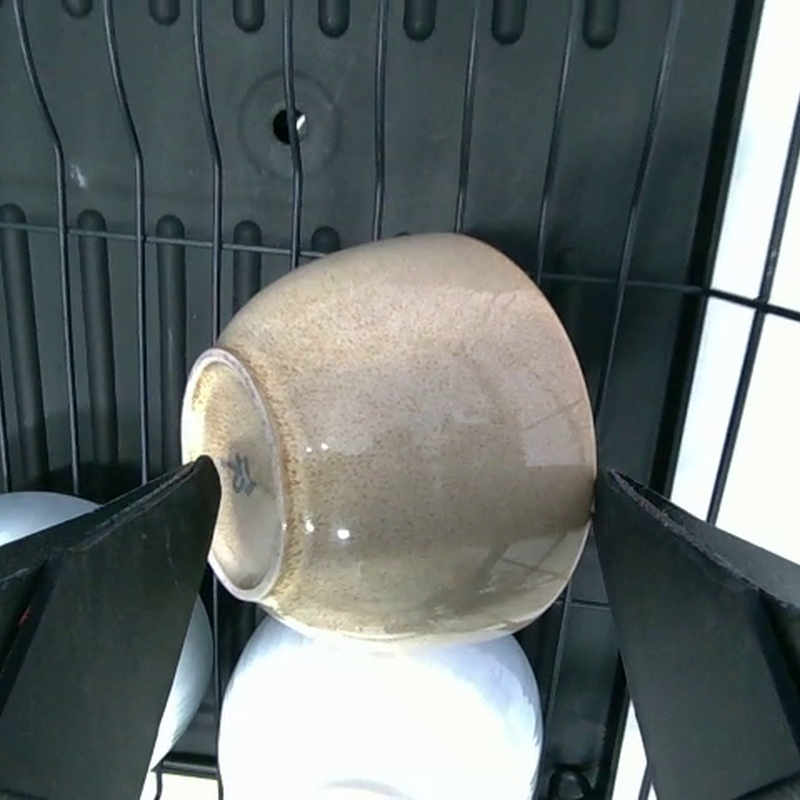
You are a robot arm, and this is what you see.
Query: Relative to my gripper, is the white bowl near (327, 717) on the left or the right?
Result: left
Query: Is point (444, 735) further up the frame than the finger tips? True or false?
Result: False
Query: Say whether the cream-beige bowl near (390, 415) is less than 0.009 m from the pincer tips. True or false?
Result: False
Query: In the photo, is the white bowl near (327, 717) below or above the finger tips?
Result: Below
